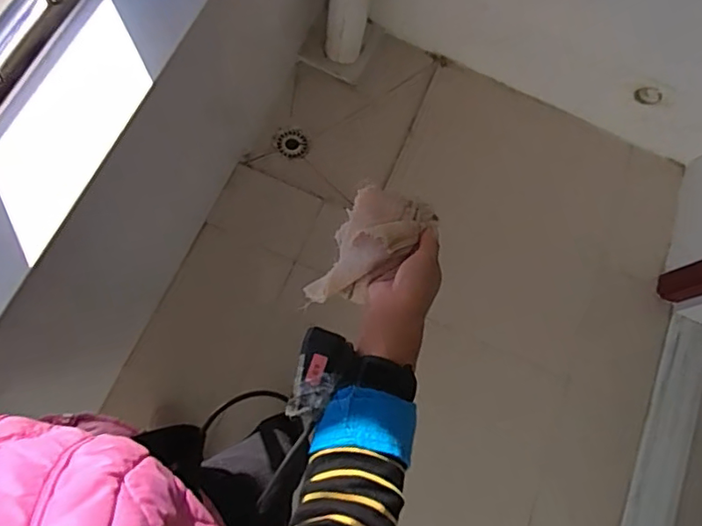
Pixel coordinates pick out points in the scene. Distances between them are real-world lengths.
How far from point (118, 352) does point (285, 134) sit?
700 mm

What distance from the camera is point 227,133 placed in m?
1.51

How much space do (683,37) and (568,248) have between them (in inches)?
28.11

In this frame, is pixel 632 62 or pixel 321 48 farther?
pixel 321 48

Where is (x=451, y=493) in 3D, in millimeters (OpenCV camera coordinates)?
(305, 698, 1714)

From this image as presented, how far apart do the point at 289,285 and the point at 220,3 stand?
28.87 inches

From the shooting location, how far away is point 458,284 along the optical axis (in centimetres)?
190.5

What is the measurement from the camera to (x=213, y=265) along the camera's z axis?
4.792 ft

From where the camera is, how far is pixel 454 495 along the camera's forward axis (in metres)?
1.71

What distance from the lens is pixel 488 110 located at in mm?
1652

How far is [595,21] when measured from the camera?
1.33 m

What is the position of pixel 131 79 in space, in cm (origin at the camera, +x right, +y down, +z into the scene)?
(-54.5, -45.7, 140.2)

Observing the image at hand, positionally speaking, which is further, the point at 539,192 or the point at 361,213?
the point at 539,192

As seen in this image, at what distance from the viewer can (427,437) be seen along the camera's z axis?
6.024 ft

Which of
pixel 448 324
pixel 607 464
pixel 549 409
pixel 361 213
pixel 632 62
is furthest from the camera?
pixel 448 324

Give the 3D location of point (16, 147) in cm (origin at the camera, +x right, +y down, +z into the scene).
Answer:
(-74.2, -25.8, 126.2)

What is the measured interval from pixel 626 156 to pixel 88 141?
152.5 centimetres

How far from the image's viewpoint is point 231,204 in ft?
4.93

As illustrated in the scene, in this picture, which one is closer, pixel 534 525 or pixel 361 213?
pixel 361 213

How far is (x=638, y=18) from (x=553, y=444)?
1.19 meters

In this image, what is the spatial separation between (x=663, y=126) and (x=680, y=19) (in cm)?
35.6

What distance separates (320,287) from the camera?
0.59 m

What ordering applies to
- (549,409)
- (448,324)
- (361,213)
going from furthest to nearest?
(448,324), (549,409), (361,213)
